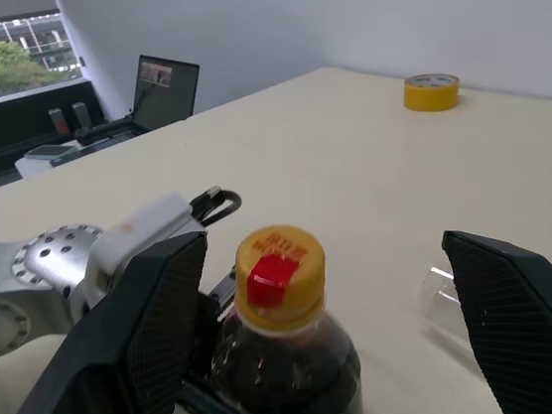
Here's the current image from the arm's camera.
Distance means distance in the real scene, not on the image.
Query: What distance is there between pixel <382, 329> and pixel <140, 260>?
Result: ~9.6 in
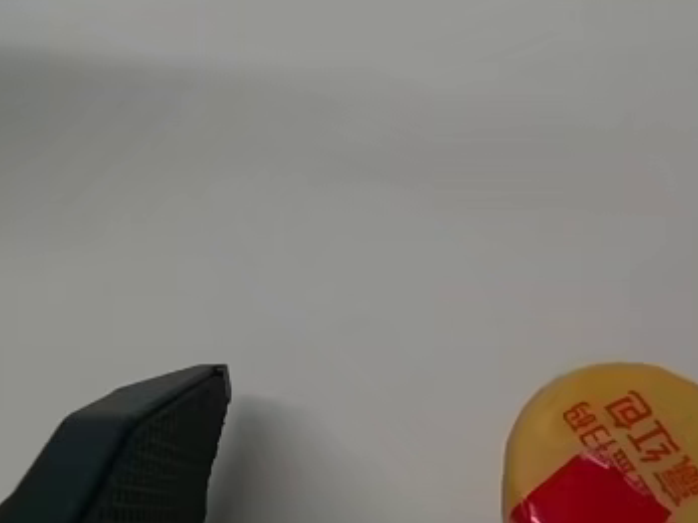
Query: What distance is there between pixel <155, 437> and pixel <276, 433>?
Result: ~1.3 in
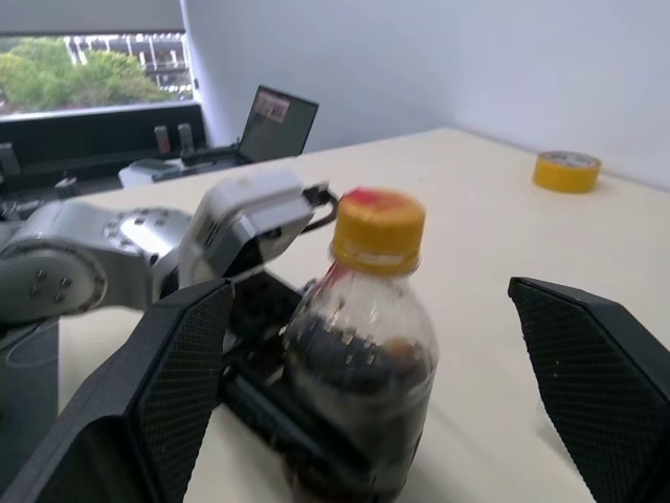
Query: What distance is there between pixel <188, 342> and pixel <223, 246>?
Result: ~3.5 in
